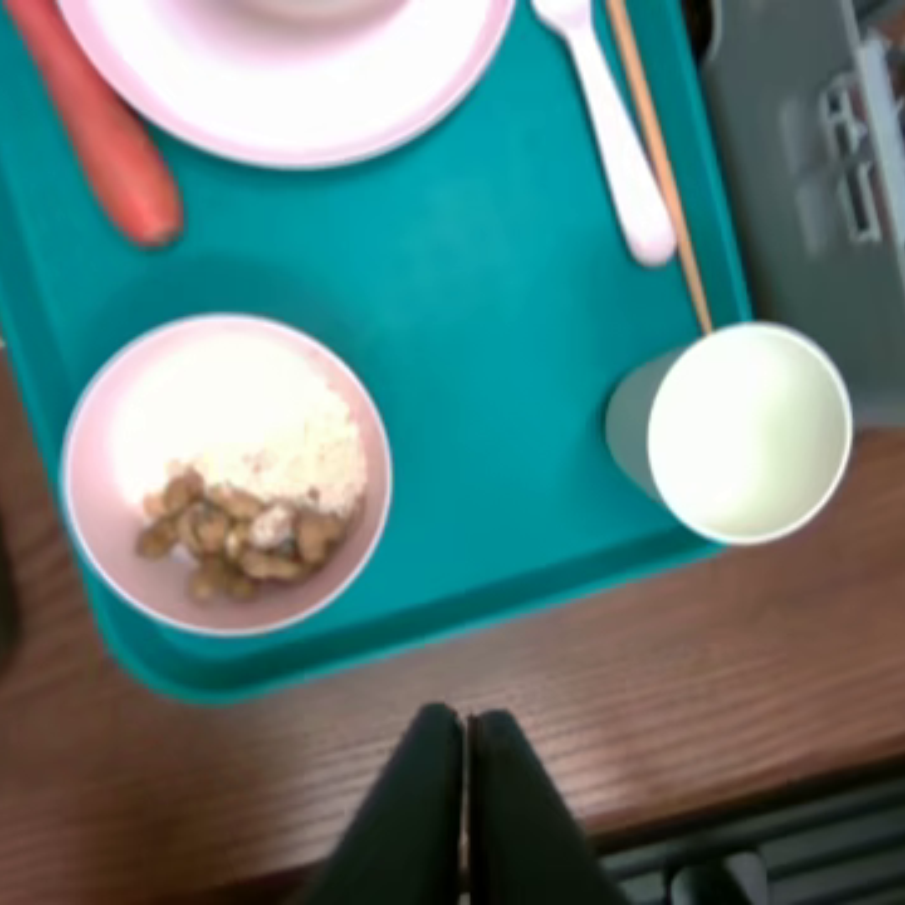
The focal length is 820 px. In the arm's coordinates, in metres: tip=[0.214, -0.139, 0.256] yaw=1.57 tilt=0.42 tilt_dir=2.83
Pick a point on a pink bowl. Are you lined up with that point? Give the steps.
Pink bowl: at (99, 493)
Spot straight below the gripper: (388, 510)
Error right in the picture ≈ -0.110 m
Error up in the picture ≈ 0.005 m
Picture right, in the arm's axes = (cos(yaw), sin(yaw)) = (cos(1.57), sin(1.57)) = (0.001, 1.000)
Picture up, in the arm's axes = (-sin(yaw), cos(yaw)) = (-1.000, 0.001)
Move = error right × picture right + error up × picture up = -0.110 × (0.001, 1.000) + 0.005 × (-1.000, 0.001) = (-0.005, -0.110) m
Target = tip + move = (0.214, -0.139) + (-0.005, -0.110) = (0.209, -0.249) m
Distance to move = √((-0.005)² + (-0.110)²) = 0.110 m
Lined up (within 0.02 m)? 0.110 ≥ 0.02, so no
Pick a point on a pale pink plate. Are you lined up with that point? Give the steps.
Pale pink plate: at (295, 96)
Spot straight below the gripper: (388, 510)
Error right in the picture ≈ -0.038 m
Error up in the picture ≈ 0.166 m
Picture right, in the arm's axes = (cos(yaw), sin(yaw)) = (cos(1.57), sin(1.57)) = (0.001, 1.000)
Picture up, in the arm's axes = (-sin(yaw), cos(yaw)) = (-1.000, 0.001)
Move = error right × picture right + error up × picture up = -0.038 × (0.001, 1.000) + 0.166 × (-1.000, 0.001) = (-0.166, -0.038) m
Target = tip + move = (0.214, -0.139) + (-0.166, -0.038) = (0.048, -0.177) m
Distance to move = √((-0.166)² + (-0.038)²) = 0.170 m
Lined up (within 0.02 m)? 0.170 ≥ 0.02, so no
